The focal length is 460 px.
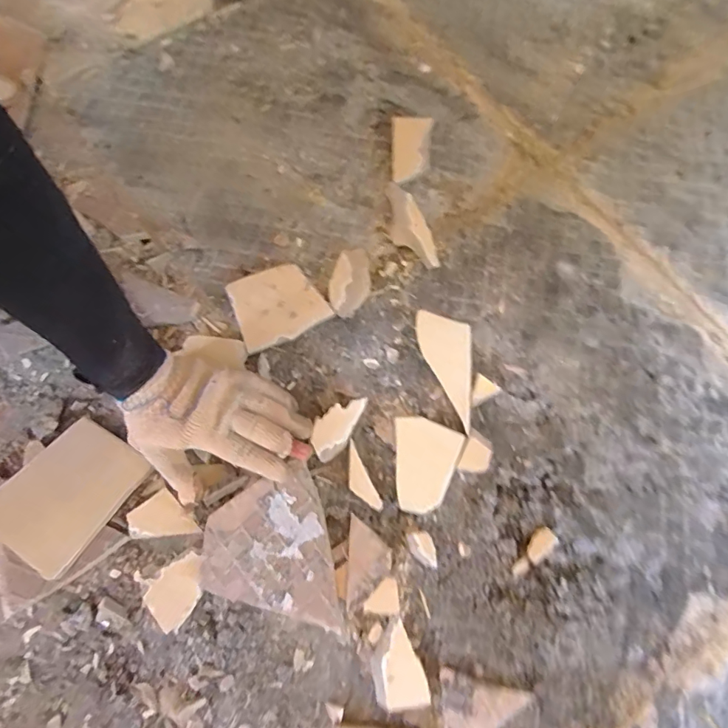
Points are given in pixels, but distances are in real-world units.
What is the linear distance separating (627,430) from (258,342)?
416 mm

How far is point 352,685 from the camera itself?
0.422m

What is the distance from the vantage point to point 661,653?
0.427m

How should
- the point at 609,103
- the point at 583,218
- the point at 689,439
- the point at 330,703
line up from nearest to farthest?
the point at 330,703 → the point at 689,439 → the point at 583,218 → the point at 609,103

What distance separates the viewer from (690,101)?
2.081 ft

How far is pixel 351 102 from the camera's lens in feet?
2.106

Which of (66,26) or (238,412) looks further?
(66,26)

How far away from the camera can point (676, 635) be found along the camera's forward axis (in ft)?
1.417

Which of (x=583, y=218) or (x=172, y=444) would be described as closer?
(x=172, y=444)

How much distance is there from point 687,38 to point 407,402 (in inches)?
27.03

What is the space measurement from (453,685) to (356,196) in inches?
21.35

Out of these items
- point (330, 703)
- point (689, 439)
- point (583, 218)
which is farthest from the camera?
point (583, 218)

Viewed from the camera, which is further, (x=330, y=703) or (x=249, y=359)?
(x=249, y=359)

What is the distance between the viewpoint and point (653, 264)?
0.559 m

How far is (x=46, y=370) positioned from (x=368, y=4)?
0.695 m

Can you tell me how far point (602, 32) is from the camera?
0.680 metres

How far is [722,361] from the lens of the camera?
0.521m

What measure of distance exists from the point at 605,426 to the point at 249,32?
725mm

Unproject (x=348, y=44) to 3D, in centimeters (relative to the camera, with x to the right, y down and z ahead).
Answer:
(-2.3, -47.2, 68.1)

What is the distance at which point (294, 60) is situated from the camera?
66.2cm

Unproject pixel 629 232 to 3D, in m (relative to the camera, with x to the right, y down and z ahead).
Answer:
(0.331, -0.164, 0.575)

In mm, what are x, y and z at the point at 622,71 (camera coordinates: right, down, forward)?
(369, -418, 658)

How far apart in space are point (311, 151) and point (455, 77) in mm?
238
